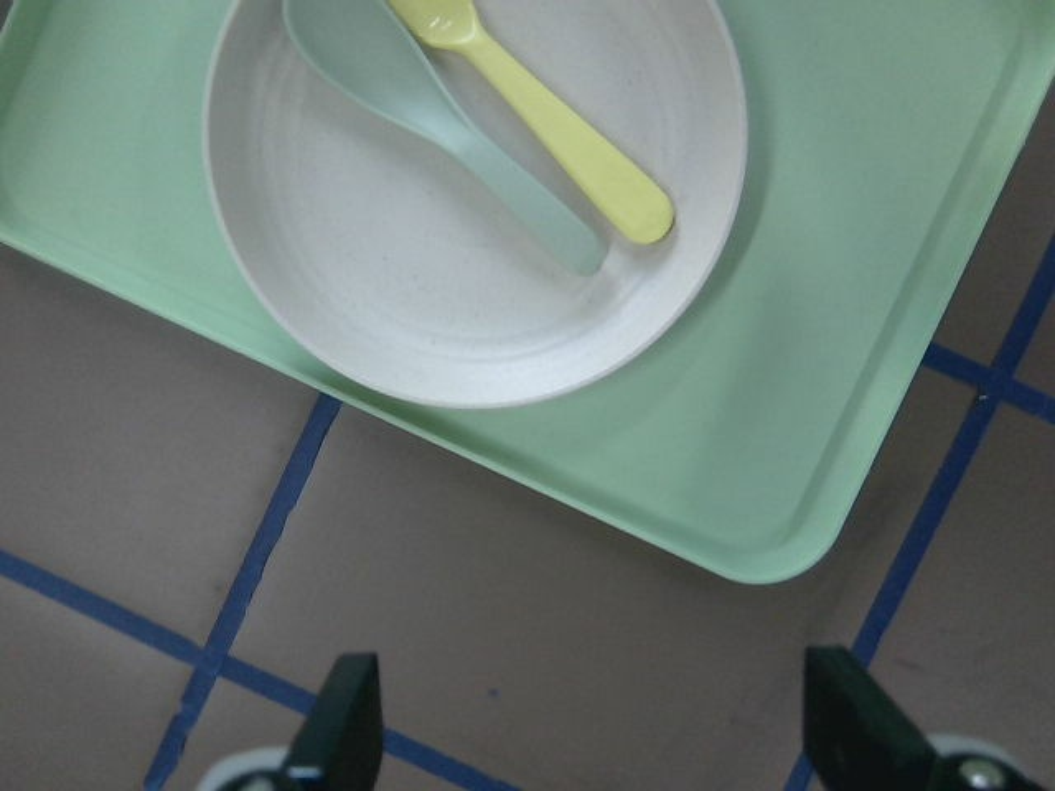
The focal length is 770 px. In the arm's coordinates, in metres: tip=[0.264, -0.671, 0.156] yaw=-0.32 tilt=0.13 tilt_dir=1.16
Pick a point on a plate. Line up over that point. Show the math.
Plate: pixel (414, 280)
Where the gripper would land: (559, 547)
Offset right in the picture ~ -0.055 m
Offset up in the picture ~ 0.109 m
Picture right, in the arm's axes = (cos(yaw), sin(yaw)) = (cos(-0.32), sin(-0.32)) = (0.949, -0.315)
Picture up, in the arm's axes = (-sin(yaw), cos(yaw)) = (0.315, 0.949)
Move = offset right * picture right + offset up * picture up = -0.055 * (0.949, -0.315) + 0.109 * (0.315, 0.949) = (-0.018, 0.121) m
Goal = tip + move = (0.264, -0.671) + (-0.018, 0.121) = (0.246, -0.550) m
Length of the move = sqrt((-0.018)**2 + 0.121**2) = 0.122 m
Lined up before the move (within 0.02 m)? 0.122 >= 0.02, so no
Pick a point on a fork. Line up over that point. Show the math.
Fork: pixel (553, 131)
Where the gripper would land: (559, 547)
Offset right in the picture ~ 0.000 m
Offset up in the picture ~ 0.164 m
Picture right, in the arm's axes = (cos(yaw), sin(yaw)) = (cos(-0.32), sin(-0.32)) = (0.949, -0.315)
Picture up, in the arm's axes = (-sin(yaw), cos(yaw)) = (0.315, 0.949)
Move = offset right * picture right + offset up * picture up = 0.000 * (0.949, -0.315) + 0.164 * (0.315, 0.949) = (0.052, 0.156) m
Goal = tip + move = (0.264, -0.671) + (0.052, 0.156) = (0.316, -0.515) m
Length of the move = sqrt(0.052**2 + 0.156**2) = 0.164 m
Lined up before the move (within 0.02 m)? 0.164 >= 0.02, so no
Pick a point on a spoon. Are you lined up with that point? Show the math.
Spoon: pixel (454, 139)
Where the gripper would land: (559, 547)
Offset right in the picture ~ -0.039 m
Offset up in the picture ~ 0.165 m
Picture right, in the arm's axes = (cos(yaw), sin(yaw)) = (cos(-0.32), sin(-0.32)) = (0.949, -0.315)
Picture up, in the arm's axes = (-sin(yaw), cos(yaw)) = (0.315, 0.949)
Move = offset right * picture right + offset up * picture up = -0.039 * (0.949, -0.315) + 0.165 * (0.315, 0.949) = (0.015, 0.169) m
Goal = tip + move = (0.264, -0.671) + (0.015, 0.169) = (0.279, -0.502) m
Length of the move = sqrt(0.015**2 + 0.169**2) = 0.170 m
Lined up (within 0.02 m)? 0.170 >= 0.02, so no
